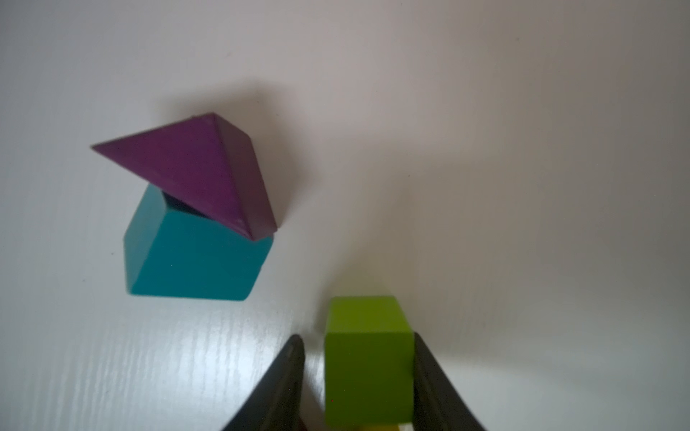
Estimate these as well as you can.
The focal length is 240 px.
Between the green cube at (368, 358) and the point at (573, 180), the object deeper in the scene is the point at (573, 180).
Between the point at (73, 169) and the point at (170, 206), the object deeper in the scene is the point at (73, 169).
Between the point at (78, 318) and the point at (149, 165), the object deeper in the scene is the point at (78, 318).
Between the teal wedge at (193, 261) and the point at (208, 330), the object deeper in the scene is the point at (208, 330).
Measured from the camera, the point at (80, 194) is 4in away.
